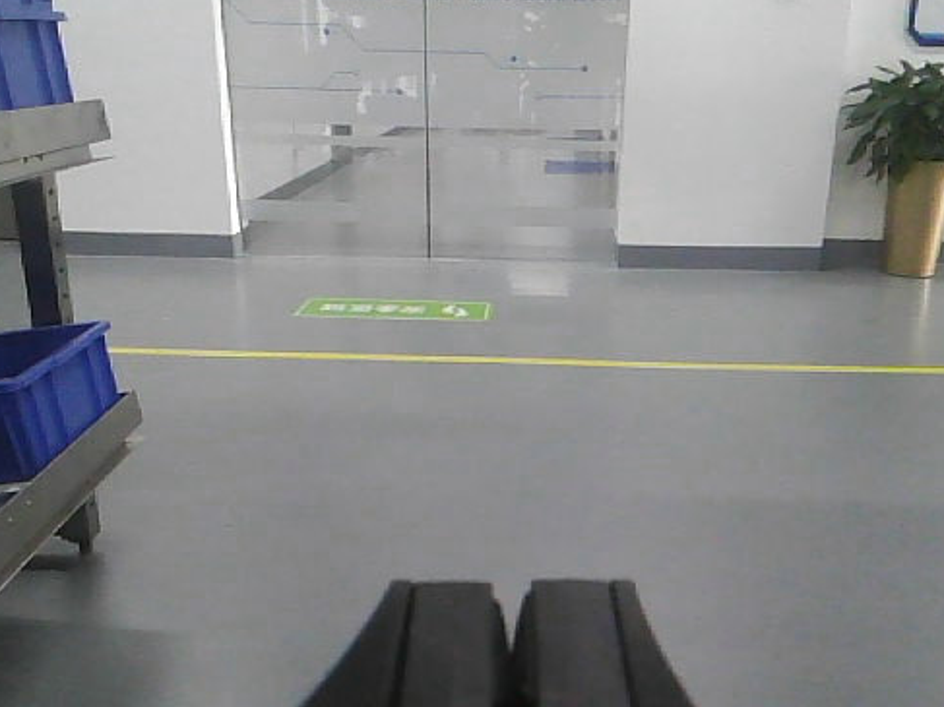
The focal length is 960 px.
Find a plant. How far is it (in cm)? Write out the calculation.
Location: (927, 113)
Edges: (924, 64), (924, 159)
Apparent size = 159 - 64 = 95 px
Real size ≈ 41.2 cm
Depth = focal length * real size / apparent size = 960 * 41.2 / 95 = 416.3 cm
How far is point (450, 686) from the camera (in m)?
0.103
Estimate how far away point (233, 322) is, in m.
3.521
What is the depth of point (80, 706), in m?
1.508
